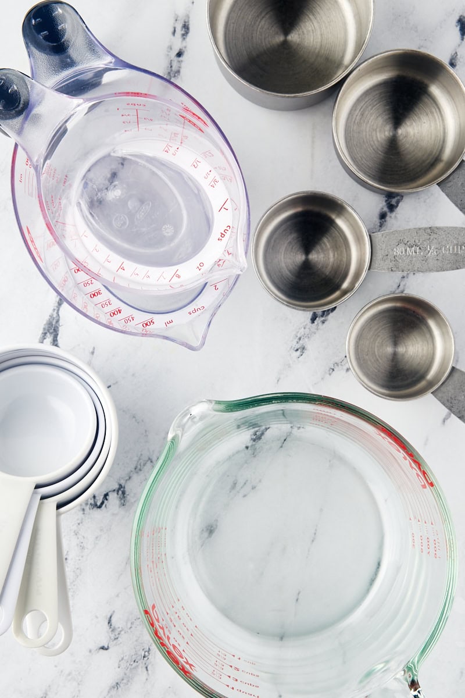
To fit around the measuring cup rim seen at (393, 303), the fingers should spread six centimetres.
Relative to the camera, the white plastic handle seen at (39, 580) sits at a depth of forty-eight centimetres.
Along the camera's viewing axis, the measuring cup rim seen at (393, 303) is fifty-six centimetres out.
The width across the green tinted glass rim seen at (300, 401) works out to seventeen centimetres.
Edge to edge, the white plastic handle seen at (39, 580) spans two centimetres.
